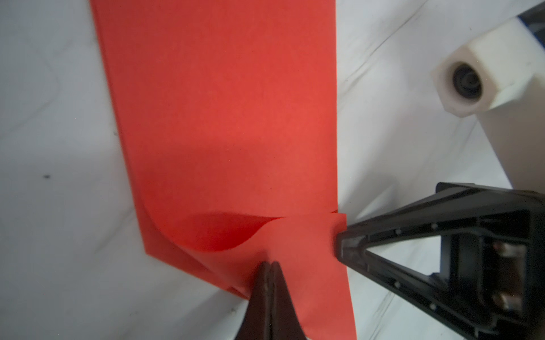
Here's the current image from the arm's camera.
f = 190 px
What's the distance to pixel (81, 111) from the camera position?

Approx. 2.5 inches

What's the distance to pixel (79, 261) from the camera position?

Approx. 2.6 inches

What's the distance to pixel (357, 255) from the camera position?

Approx. 4.2 inches

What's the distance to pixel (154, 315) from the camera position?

Approx. 3.1 inches

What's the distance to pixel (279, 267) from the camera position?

Approx. 3.4 inches

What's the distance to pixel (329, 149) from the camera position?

Approx. 4.3 inches

